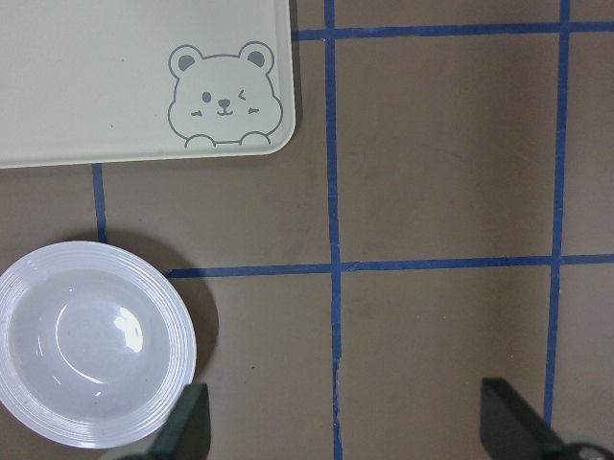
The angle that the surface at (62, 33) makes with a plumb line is 90 degrees.
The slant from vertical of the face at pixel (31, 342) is 65 degrees.
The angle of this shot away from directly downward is 8 degrees.
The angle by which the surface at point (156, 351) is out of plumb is 65 degrees.
